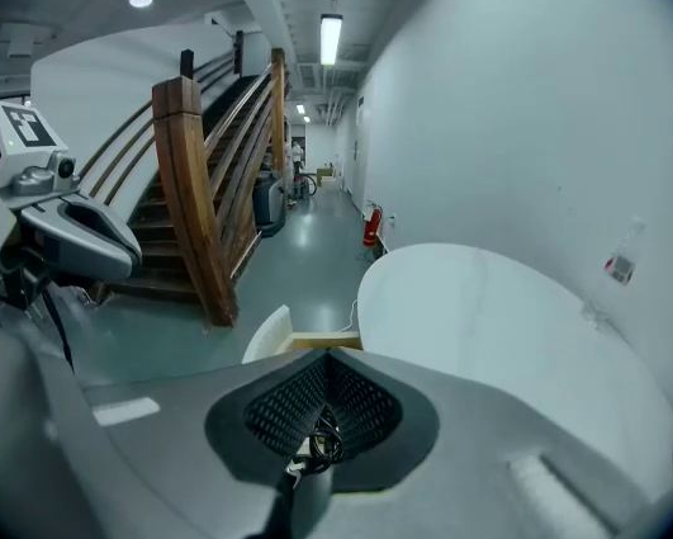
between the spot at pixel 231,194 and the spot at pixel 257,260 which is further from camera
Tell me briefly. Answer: That's the spot at pixel 257,260.
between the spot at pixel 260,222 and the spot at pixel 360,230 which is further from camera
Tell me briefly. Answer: That's the spot at pixel 360,230.
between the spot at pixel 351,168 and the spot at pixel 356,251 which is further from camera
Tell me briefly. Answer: That's the spot at pixel 351,168.
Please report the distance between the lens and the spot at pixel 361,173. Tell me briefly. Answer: 8 feet from the camera.
